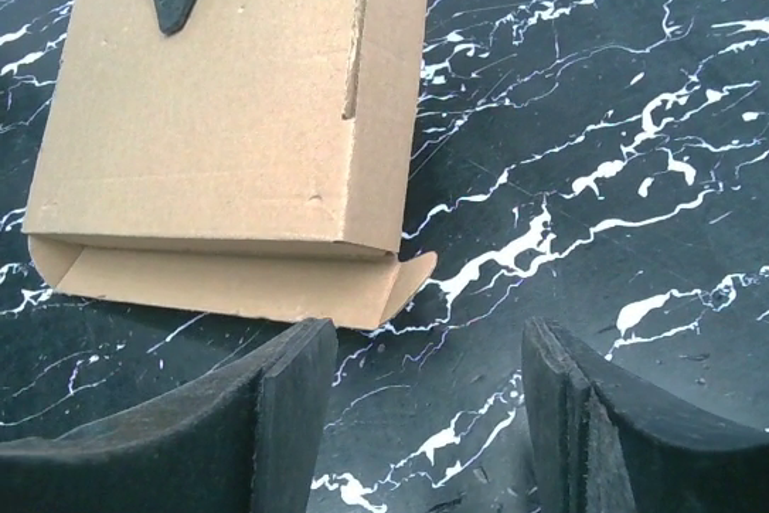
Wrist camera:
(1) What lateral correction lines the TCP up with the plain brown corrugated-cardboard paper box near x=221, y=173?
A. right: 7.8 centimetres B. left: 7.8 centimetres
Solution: B
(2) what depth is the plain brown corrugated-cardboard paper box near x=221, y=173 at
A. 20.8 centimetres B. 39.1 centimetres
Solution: A
